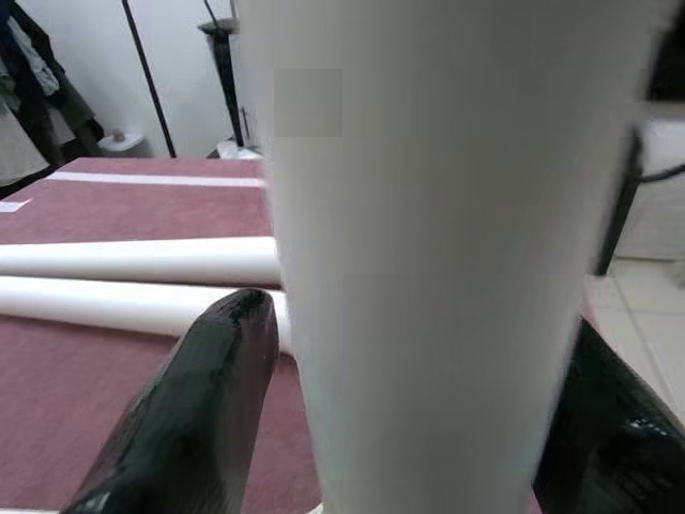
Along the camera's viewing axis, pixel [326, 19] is 6.1 cm out.
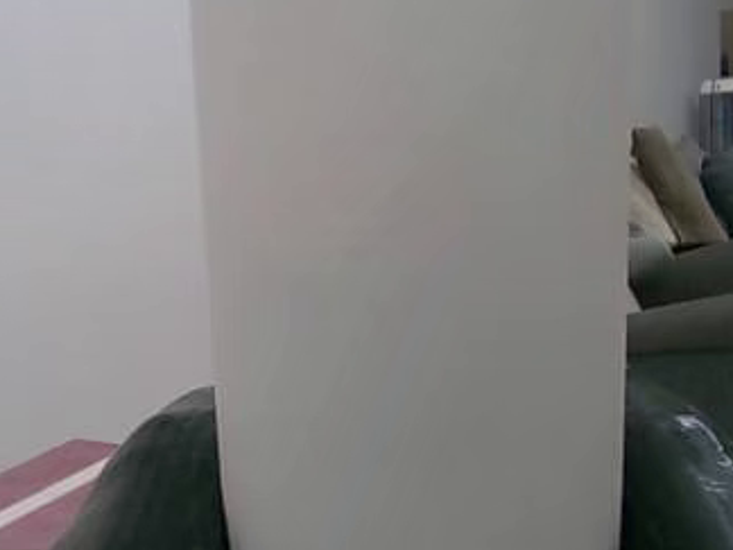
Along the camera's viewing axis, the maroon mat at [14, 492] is 71.4 cm out.
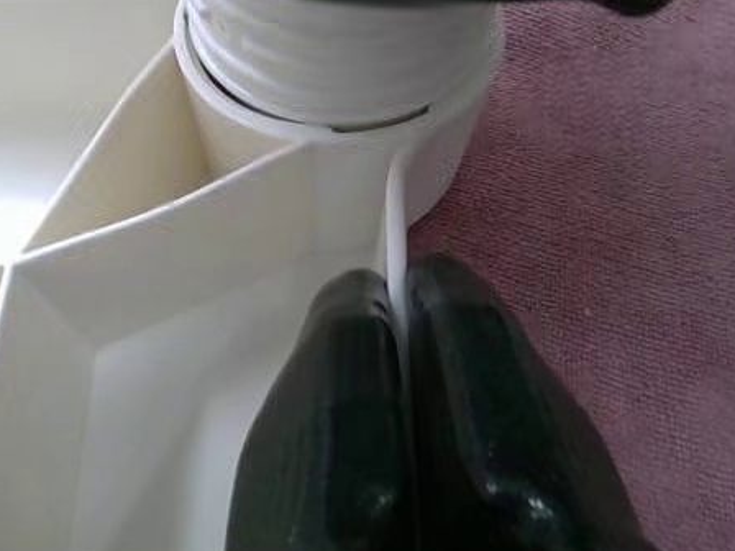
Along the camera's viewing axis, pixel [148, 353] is 15.0 cm out.
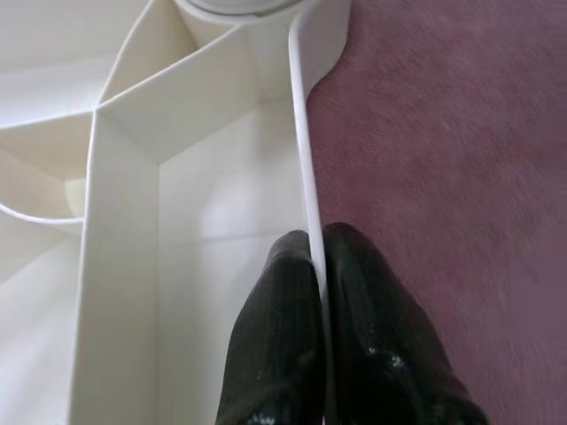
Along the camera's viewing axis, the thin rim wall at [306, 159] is 9.0 cm out.
